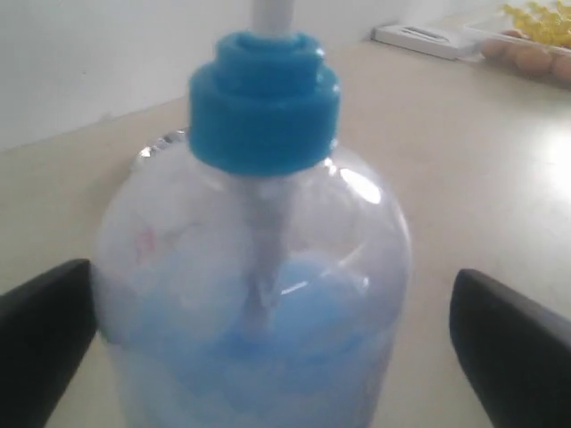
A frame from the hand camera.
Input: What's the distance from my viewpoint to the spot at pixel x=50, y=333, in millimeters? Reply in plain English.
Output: The spot at pixel x=50, y=333 has a depth from the camera of 99 mm.
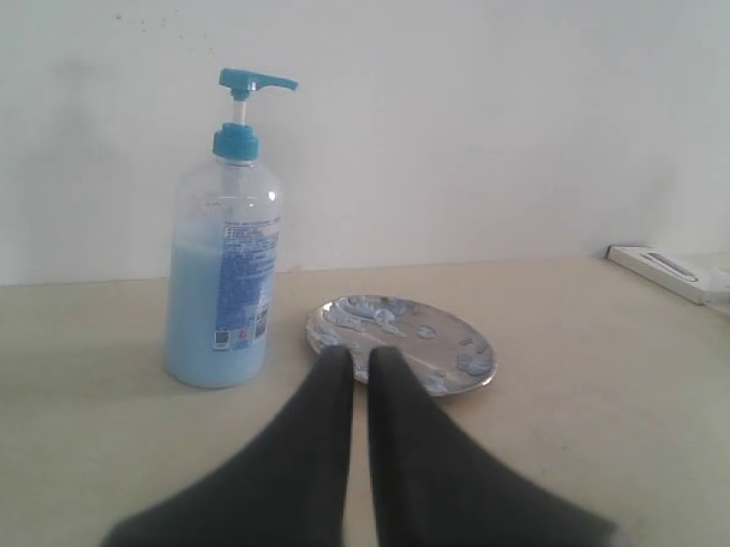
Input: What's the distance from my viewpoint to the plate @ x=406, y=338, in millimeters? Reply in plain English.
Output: The plate @ x=406, y=338 has a depth from the camera of 651 mm.
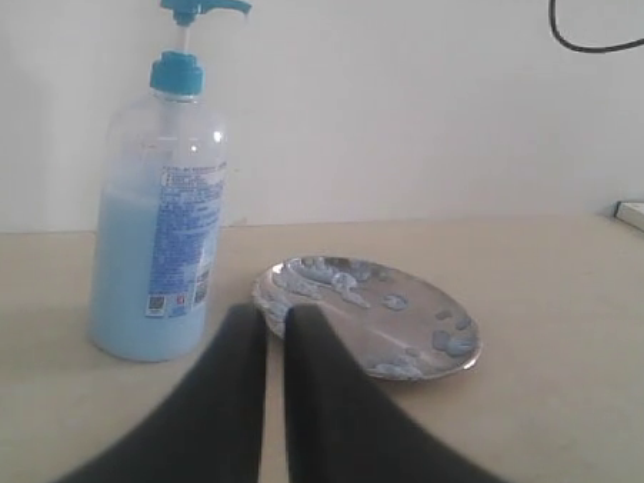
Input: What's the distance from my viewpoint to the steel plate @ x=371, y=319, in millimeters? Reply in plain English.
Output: The steel plate @ x=371, y=319 has a depth from the camera of 640 mm.
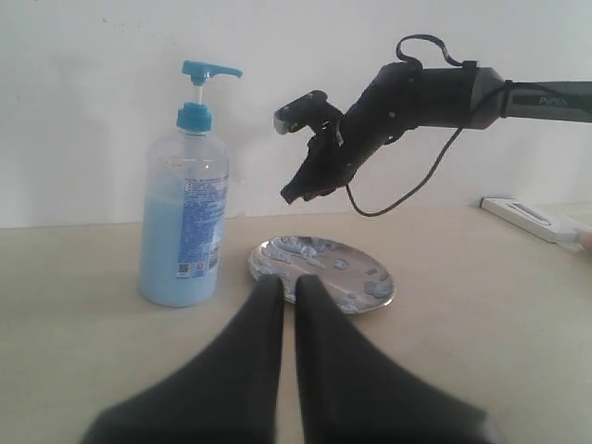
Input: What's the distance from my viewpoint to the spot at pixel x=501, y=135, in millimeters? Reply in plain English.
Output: The spot at pixel x=501, y=135 has a depth from the camera of 1031 mm.
